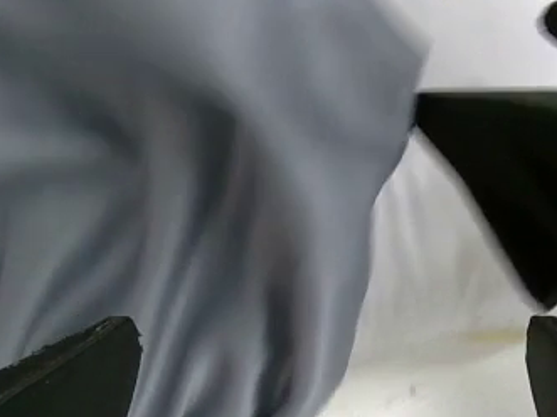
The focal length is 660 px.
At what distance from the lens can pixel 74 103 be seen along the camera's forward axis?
281mm

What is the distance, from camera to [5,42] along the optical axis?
0.897 feet

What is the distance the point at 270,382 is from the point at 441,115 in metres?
0.14

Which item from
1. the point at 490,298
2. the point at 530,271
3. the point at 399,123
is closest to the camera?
the point at 530,271

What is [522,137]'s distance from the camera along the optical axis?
180 mm

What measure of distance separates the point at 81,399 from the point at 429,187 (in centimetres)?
28.3

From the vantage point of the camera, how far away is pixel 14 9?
0.887 ft

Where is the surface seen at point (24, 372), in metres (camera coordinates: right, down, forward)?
(-0.042, 0.027, 0.112)

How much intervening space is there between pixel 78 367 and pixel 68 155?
17.1 centimetres

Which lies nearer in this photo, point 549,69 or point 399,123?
point 399,123

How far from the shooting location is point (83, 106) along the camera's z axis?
0.924ft

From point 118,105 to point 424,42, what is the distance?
22.3cm

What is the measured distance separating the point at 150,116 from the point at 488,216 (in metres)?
0.15

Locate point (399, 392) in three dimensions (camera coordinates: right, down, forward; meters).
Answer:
(0.074, 0.113, 0.392)

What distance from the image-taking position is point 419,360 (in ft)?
1.31

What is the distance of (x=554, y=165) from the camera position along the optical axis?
176 millimetres

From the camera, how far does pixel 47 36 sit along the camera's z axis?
27.3cm

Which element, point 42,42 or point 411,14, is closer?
point 42,42

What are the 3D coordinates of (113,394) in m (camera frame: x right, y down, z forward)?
(-0.035, 0.040, 0.142)

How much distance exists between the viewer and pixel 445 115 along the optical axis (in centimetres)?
20.0

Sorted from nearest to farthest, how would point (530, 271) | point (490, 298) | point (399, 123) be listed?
1. point (530, 271)
2. point (399, 123)
3. point (490, 298)

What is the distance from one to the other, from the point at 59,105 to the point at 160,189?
5.2cm

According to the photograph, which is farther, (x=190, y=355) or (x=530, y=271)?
(x=190, y=355)
